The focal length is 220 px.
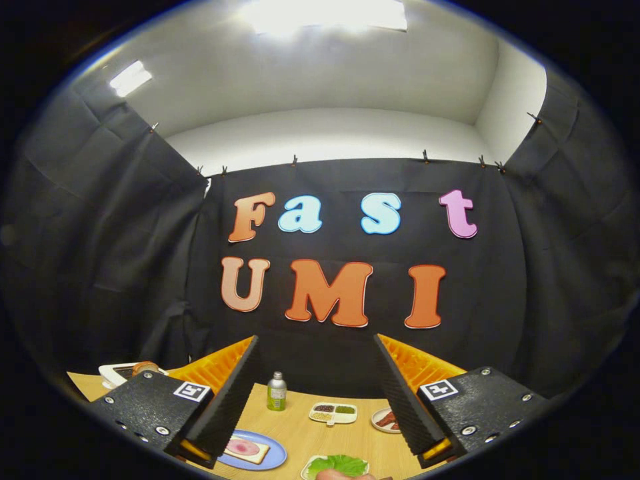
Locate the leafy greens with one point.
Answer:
(339, 464)

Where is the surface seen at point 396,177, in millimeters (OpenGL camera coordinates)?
(442, 418, -1172)

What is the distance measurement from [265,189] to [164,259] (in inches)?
32.78

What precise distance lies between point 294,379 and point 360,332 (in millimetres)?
406

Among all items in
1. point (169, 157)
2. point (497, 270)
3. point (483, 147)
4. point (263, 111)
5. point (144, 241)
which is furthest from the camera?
point (263, 111)

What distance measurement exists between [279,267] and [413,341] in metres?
0.74

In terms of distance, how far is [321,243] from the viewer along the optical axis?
1.06 metres

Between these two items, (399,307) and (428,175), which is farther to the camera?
(428,175)

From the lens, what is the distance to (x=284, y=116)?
219.7cm

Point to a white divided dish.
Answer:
(333, 414)

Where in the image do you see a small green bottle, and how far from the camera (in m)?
(277, 392), 0.522 m

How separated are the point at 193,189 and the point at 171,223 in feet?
1.35

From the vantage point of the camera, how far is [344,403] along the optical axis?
2.018ft

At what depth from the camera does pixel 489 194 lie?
39.01 inches

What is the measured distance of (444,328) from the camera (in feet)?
2.46

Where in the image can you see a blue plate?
[277,455]

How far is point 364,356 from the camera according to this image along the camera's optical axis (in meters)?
0.78

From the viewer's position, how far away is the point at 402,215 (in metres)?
1.03

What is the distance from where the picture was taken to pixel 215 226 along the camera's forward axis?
4.392ft

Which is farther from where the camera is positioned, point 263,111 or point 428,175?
point 263,111

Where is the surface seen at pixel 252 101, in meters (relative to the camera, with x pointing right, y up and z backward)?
(-0.808, 1.927, -2.038)

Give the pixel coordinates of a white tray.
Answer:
(308, 471)

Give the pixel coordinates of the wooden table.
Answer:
(301, 436)
